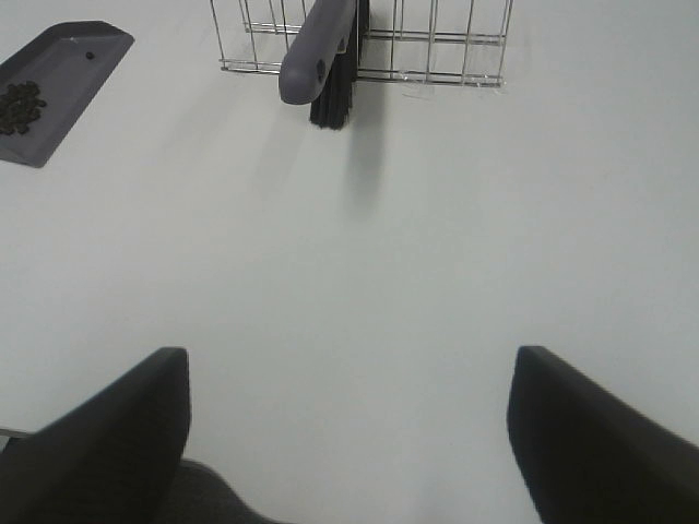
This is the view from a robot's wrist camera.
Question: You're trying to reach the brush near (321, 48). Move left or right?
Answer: Left, that's it.

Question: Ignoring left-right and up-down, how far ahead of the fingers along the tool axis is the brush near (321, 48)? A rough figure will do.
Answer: Roughly 30 centimetres ahead of the tips.

